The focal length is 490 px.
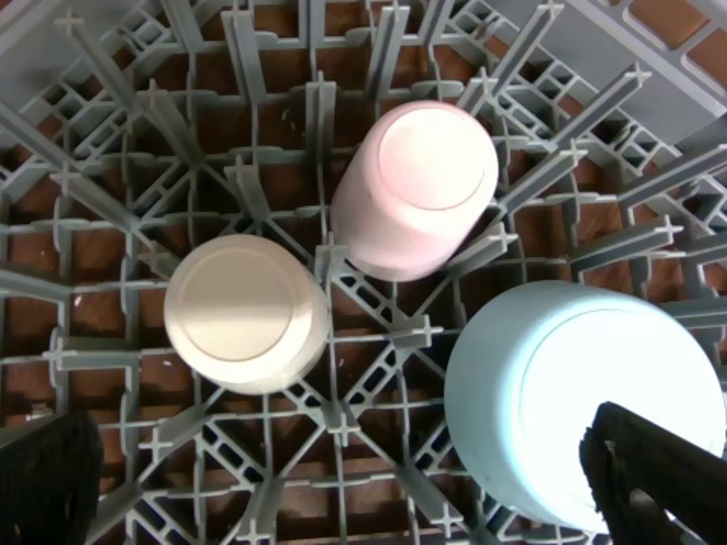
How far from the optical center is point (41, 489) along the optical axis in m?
0.074

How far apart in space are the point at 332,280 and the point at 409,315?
50 mm

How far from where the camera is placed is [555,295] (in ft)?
0.717

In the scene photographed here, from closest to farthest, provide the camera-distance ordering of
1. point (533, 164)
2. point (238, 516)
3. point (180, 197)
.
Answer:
point (238, 516) < point (180, 197) < point (533, 164)

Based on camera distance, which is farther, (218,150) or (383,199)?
(218,150)

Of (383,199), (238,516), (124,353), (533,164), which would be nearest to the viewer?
(383,199)

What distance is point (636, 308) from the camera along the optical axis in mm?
213

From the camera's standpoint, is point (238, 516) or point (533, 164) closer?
point (238, 516)

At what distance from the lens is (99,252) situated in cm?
28.5

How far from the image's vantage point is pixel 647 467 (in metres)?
0.080

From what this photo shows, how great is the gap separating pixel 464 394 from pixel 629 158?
7.83 inches

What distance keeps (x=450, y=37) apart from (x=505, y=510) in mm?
288

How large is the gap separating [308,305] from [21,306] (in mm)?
201

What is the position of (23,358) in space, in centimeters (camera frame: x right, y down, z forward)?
(-19.1, 4.8, 26.3)

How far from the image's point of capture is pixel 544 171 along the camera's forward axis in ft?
0.821

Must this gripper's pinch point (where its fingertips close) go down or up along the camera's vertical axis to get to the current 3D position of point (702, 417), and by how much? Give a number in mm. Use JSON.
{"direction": "down", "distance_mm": 26}

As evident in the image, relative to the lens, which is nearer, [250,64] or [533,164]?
[250,64]

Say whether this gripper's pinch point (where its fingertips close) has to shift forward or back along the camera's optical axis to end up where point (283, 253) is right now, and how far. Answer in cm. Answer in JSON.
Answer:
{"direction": "forward", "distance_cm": 10.0}

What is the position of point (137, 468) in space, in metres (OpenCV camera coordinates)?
(-0.124, 0.107, 0.261)

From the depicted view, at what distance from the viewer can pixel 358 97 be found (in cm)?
31.0

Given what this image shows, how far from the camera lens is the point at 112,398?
0.897ft

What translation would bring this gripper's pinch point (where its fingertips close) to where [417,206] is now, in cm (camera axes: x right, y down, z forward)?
(2.7, -6.1, 10.7)

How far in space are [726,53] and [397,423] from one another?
26.1 cm

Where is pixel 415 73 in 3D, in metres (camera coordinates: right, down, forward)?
(0.034, -0.130, 0.323)

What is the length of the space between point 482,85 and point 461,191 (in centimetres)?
8.9

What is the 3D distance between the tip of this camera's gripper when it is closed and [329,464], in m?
0.198

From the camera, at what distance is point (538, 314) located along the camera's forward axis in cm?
21.1
